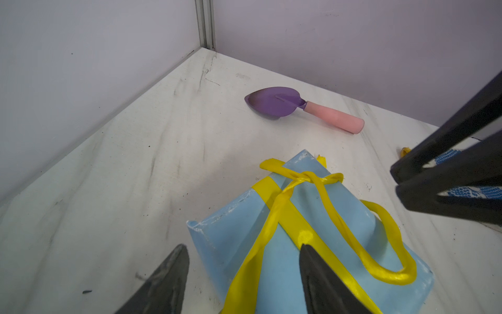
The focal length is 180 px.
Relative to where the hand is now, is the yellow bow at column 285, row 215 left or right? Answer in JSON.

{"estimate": "right"}

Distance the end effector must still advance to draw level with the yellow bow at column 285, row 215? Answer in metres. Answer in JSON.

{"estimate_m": 0.043}

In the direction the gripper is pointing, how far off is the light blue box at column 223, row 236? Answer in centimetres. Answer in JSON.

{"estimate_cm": 2.9}

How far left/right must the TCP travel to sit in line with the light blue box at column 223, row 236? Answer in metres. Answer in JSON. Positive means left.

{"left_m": 0.017}

